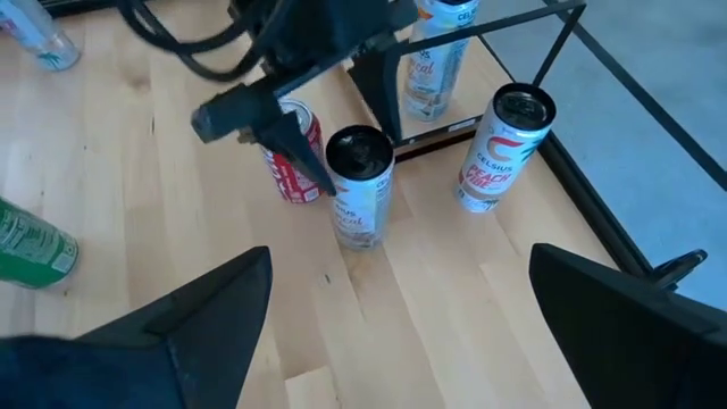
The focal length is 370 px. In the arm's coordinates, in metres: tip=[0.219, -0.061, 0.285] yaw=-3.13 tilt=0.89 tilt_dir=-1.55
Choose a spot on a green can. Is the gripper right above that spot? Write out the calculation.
Green can: pixel (39, 249)
Spot straight below the gripper: (377, 375)
Error right in the picture ≈ -0.335 m
Error up in the picture ≈ 0.105 m
Picture right, in the arm's axes = (cos(yaw), sin(yaw)) = (cos(-3.13), sin(-3.13)) = (-1.000, -0.012)
Picture up, in the arm's axes = (-sin(yaw), cos(yaw)) = (0.012, -1.000)
Move = error right · picture right + error up · picture up = -0.335 · (-1.000, -0.012) + 0.105 · (0.012, -1.000) = (0.336, -0.101) m
Target = tip + move = (0.219, -0.061) + (0.336, -0.101) = (0.555, -0.162) m
Distance to move = √(0.336² + (-0.101)²) = 0.351 m
Lined up (within 0.02 m)? 0.351 ≥ 0.02, so no
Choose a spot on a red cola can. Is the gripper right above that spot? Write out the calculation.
Red cola can: pixel (299, 189)
Spot straight below the gripper: (377, 375)
Error right in the picture ≈ -0.085 m
Error up in the picture ≈ 0.184 m
Picture right, in the arm's axes = (cos(yaw), sin(yaw)) = (cos(-3.13), sin(-3.13)) = (-1.000, -0.012)
Picture up, in the arm's axes = (-sin(yaw), cos(yaw)) = (0.012, -1.000)
Move = error right · picture right + error up · picture up = -0.085 · (-1.000, -0.012) + 0.184 · (0.012, -1.000) = (0.087, -0.183) m
Target = tip + move = (0.219, -0.061) + (0.087, -0.183) = (0.306, -0.244) m
Distance to move = √(0.087² + (-0.183)²) = 0.203 m
Lined up (within 0.02 m)? 0.203 ≥ 0.02, so no
